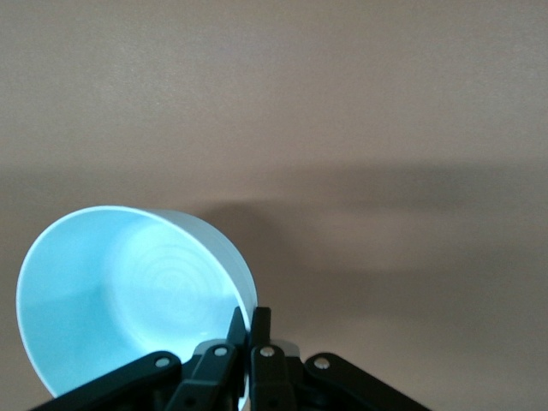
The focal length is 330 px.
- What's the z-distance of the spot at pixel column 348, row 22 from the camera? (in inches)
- Approximately 7.8 inches.
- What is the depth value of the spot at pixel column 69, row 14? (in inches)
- Approximately 8.2 inches.
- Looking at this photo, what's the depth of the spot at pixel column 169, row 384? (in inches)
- Approximately 4.1 inches.
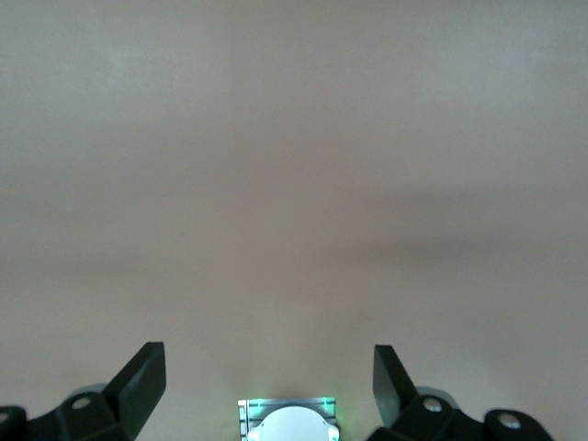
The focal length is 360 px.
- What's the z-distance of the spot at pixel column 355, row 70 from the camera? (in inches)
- Approximately 21.0 inches.
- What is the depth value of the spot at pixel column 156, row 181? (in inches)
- Approximately 22.4 inches.
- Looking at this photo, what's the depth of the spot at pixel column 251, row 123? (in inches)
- Approximately 21.7 inches.
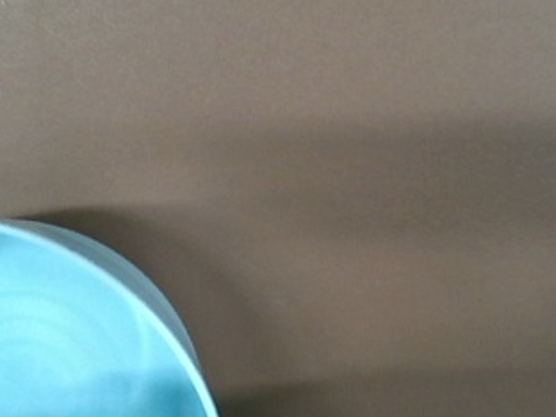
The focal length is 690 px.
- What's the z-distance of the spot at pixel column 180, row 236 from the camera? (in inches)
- Approximately 7.1 inches.
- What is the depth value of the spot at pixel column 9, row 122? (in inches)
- Approximately 6.9 inches.
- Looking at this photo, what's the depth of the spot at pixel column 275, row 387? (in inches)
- Approximately 7.4 inches.
